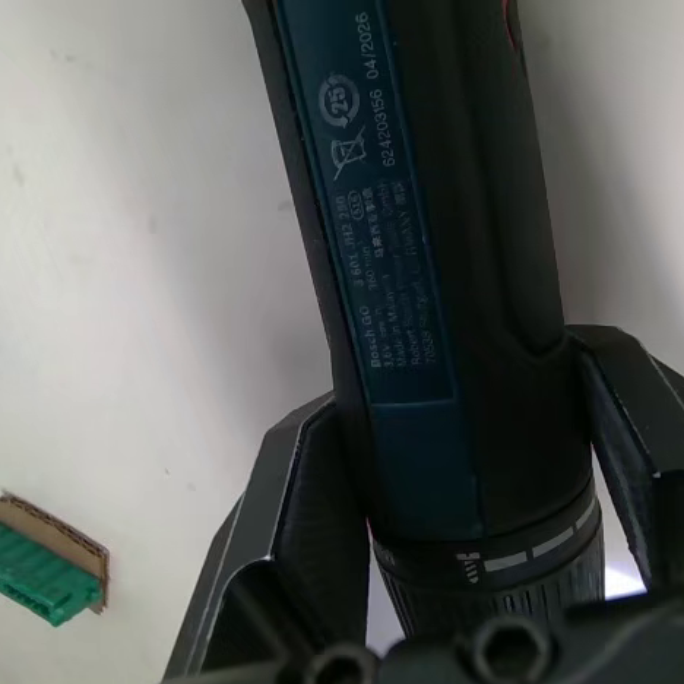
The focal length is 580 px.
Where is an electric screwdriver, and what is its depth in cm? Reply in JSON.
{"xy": [409, 138], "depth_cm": 6.5}
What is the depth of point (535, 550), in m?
0.079
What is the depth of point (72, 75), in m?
0.112
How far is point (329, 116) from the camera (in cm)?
6.6
